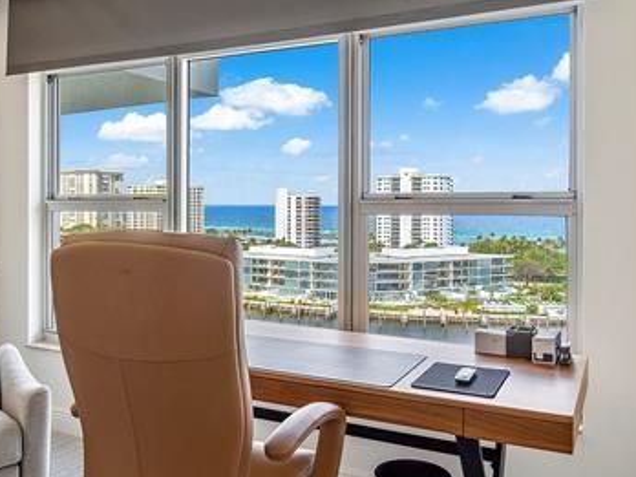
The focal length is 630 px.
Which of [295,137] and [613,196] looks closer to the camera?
[613,196]

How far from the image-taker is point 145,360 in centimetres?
138

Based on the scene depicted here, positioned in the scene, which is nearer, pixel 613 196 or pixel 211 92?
pixel 613 196

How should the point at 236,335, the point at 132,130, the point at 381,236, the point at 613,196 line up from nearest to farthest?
the point at 236,335, the point at 613,196, the point at 381,236, the point at 132,130

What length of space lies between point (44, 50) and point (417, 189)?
84.4 inches

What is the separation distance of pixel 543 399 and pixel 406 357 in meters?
0.56

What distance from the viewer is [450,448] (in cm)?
204

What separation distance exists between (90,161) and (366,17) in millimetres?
1879

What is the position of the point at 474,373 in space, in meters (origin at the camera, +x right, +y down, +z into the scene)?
(0.48, 0.42, 1.98)

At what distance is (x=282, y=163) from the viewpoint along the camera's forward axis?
3028mm

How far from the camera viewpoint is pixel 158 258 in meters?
1.34

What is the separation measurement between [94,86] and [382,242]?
197 cm

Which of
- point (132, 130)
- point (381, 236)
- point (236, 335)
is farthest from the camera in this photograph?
point (132, 130)

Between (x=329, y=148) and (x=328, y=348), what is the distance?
0.95 m

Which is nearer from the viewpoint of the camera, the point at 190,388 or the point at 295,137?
the point at 190,388

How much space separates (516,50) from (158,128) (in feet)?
6.00

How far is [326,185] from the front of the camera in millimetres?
2904

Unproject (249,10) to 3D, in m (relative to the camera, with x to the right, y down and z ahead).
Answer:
(-0.31, -0.99, 2.76)

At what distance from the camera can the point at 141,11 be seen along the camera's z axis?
304cm

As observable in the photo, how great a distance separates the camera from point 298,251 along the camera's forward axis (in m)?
3.00

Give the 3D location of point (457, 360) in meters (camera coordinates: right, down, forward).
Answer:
(0.49, 0.44, 2.27)

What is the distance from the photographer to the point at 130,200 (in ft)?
11.2

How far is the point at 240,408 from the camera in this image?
1365mm
